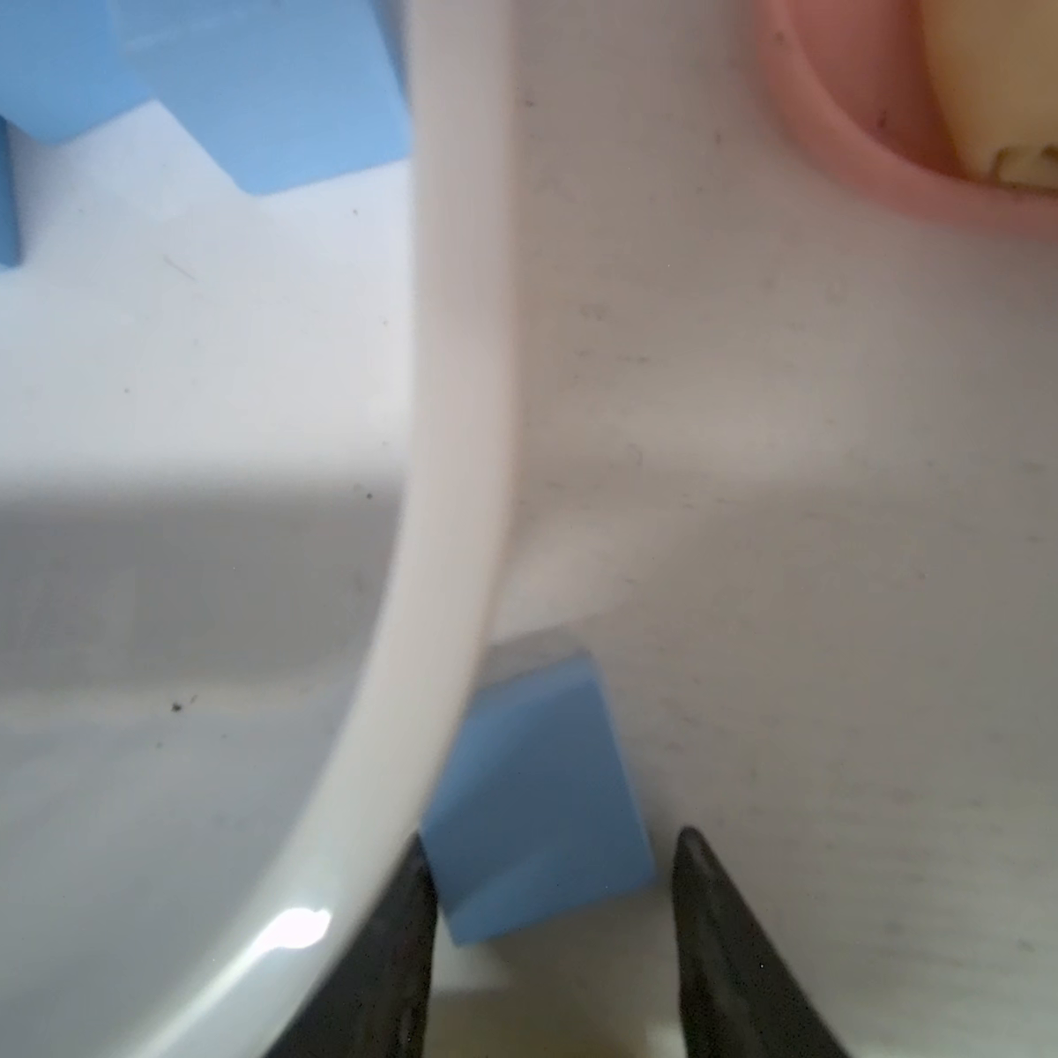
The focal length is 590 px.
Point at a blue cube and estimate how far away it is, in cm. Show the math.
Position in the image: (272, 78)
Endpoints: (156, 96), (403, 96)
Span in pixels = 403 - 156 = 247 px
True span ≈ 3.1 cm
Depth = focal length * true span / span in pixels = 590 * 3.1 / 247 = 7.4 cm
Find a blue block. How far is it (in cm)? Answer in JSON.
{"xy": [502, 883], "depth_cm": 8.8}
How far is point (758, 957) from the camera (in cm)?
6.9
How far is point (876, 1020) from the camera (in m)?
0.10
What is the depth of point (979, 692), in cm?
9.7
